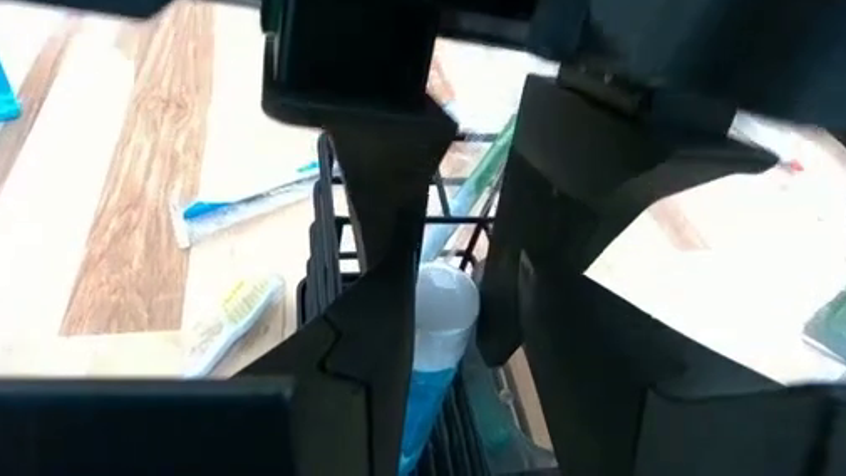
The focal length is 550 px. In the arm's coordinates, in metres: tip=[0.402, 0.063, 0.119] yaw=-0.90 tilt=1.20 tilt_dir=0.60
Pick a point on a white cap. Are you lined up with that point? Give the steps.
White cap: pixel (446, 292)
Where the gripper would land if lowered vertically: (429, 377)
Error right in the picture ≈ 0.002 m
Error up in the picture ≈ 0.017 m
Picture right, in the arm's axes = (cos(yaw), sin(yaw)) = (cos(-0.90), sin(-0.90)) = (0.622, -0.783)
Picture up, in the arm's axes = (-sin(yaw), cos(yaw)) = (0.783, 0.622)
Move = error right × picture right + error up × picture up = 0.002 × (0.622, -0.783) + 0.017 × (0.783, 0.622) = (0.015, 0.009) m
New position = tip + move = (0.402, 0.063) + (0.015, 0.009) = (0.417, 0.072) m
Length of the move = √(0.015² + 0.009²) = 0.017 m
Lined up (within 0.02 m)? 0.017 < 0.02, so yes
